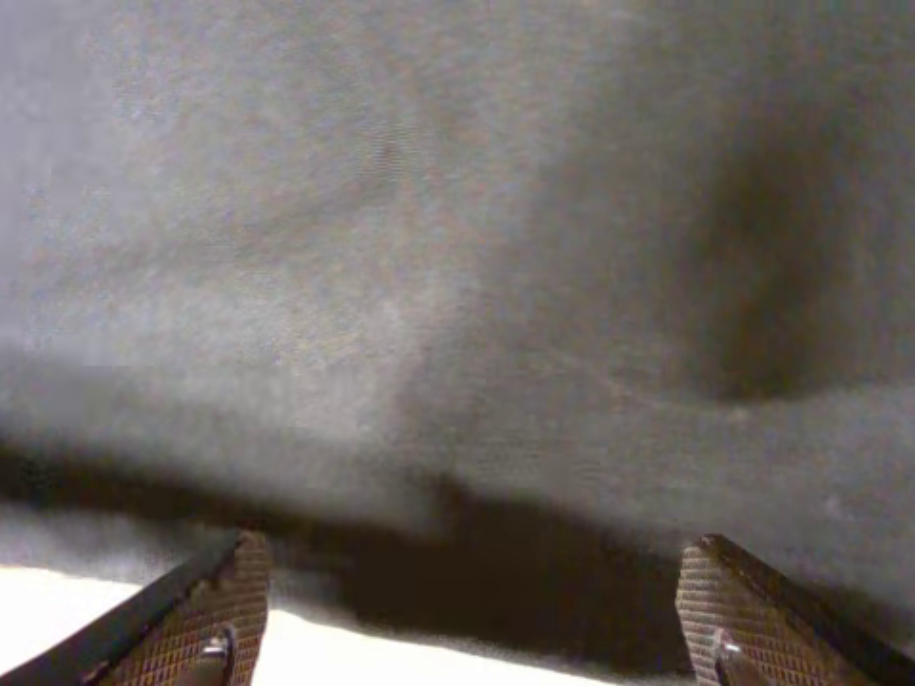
* **lateral gap from the jaws to the garment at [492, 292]:** 0.4 centimeters right
* **Up/down to aim the gripper at the garment (camera frame):** up
* **remaining TCP advance to the garment:** 4.5 centimeters
